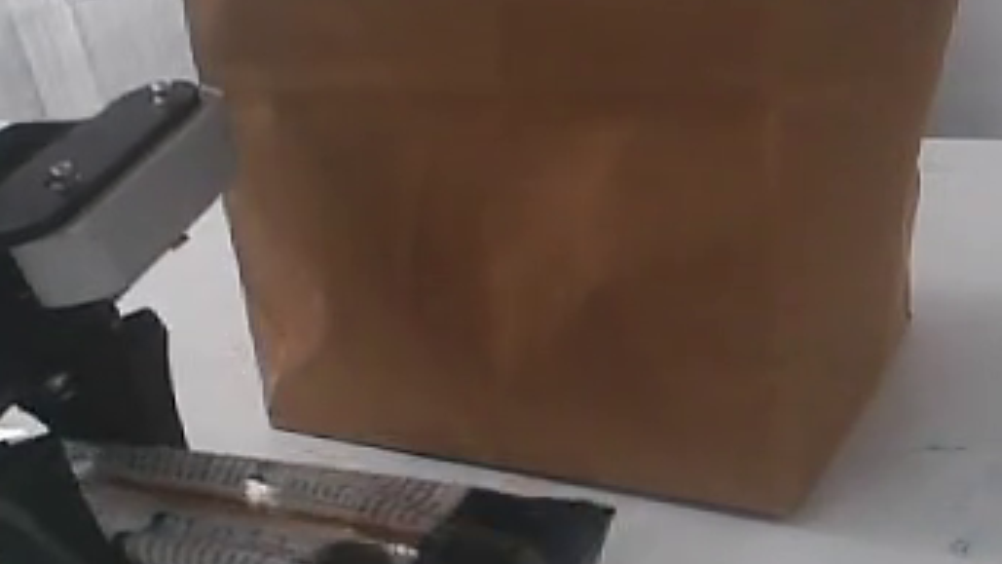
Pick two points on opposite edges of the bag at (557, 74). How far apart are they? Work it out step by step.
Actual size ≈ 24.6 cm
Endpoints: (203, 74), (939, 74)
Size in pixels = 939 − 203 = 736 px
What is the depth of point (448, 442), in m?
0.53
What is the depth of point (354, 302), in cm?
52.6
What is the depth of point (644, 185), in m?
0.44
